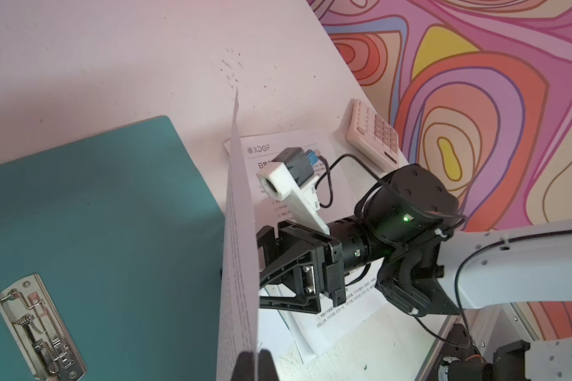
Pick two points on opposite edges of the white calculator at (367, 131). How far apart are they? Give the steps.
True size ≈ 12.0 cm
Edge pixels: (351, 118), (398, 157)
Apparent size = √((398 − 351)² + (157 − 118)²) = 61 px
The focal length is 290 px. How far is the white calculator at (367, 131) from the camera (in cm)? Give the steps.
Depth = focal length × true size / apparent size = 290 × 12.0 / 61 = 57.0 cm
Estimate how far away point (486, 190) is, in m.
0.588
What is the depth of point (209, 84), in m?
0.438
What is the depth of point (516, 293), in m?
0.266
